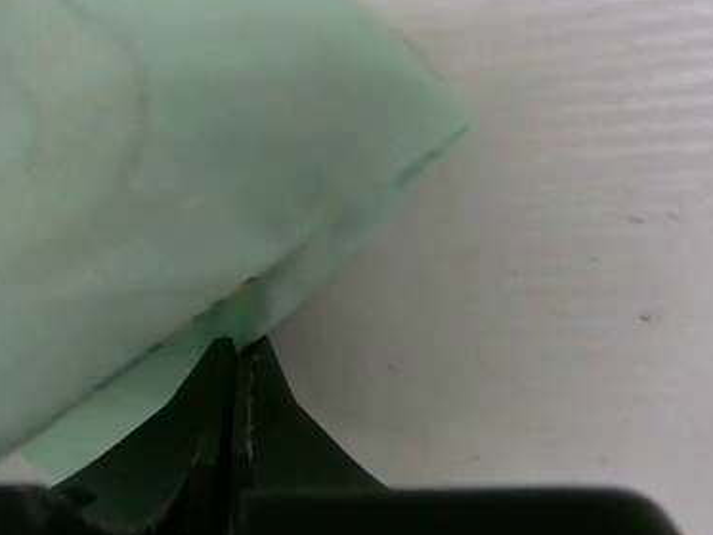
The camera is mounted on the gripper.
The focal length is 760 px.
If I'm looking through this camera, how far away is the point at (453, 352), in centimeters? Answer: 13.9 cm
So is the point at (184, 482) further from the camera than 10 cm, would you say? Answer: No
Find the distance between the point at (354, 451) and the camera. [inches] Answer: 5.9 in
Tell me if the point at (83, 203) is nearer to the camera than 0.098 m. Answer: No
